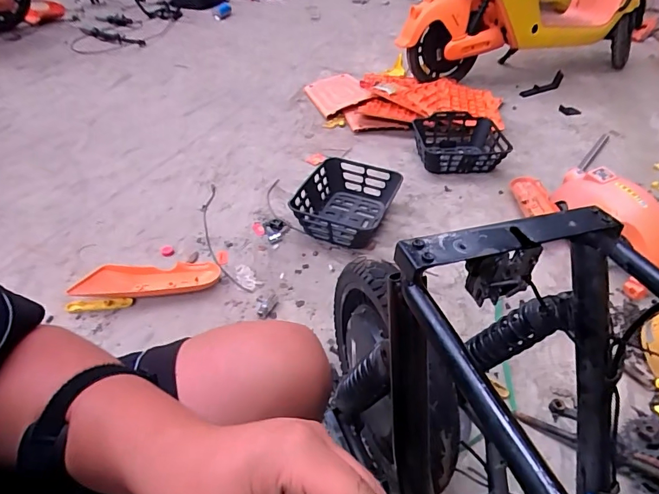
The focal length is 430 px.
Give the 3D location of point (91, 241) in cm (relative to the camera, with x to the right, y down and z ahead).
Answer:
(-72.0, -1.8, 134.1)

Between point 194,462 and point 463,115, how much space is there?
184.7 cm

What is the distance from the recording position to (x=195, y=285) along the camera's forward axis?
46.66 inches

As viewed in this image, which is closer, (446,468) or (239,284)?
(446,468)

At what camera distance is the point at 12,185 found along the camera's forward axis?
5.007 ft

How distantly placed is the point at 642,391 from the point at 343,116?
1.532 m

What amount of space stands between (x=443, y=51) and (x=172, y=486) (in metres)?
2.417

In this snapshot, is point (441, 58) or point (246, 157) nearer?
point (246, 157)

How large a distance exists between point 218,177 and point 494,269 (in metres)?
1.388

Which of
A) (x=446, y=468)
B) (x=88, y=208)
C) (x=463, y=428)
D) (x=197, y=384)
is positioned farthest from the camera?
(x=88, y=208)

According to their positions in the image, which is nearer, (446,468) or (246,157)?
(446,468)

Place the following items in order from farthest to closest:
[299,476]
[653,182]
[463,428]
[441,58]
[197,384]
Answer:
[441,58] → [653,182] → [463,428] → [197,384] → [299,476]

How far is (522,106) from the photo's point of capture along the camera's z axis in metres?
2.237

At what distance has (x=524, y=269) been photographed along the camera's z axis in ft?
1.290

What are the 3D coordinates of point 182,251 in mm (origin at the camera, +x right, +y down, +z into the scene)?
(-433, 13, 1291)

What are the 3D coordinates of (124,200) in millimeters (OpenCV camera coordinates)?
(-675, -155, 1457)

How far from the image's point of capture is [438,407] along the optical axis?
0.561 metres

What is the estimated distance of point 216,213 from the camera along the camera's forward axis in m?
1.444

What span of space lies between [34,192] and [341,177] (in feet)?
3.432

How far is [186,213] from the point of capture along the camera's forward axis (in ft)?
4.768

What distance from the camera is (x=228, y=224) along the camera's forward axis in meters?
1.411

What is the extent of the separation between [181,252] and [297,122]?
0.934 metres

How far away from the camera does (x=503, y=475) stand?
570 millimetres
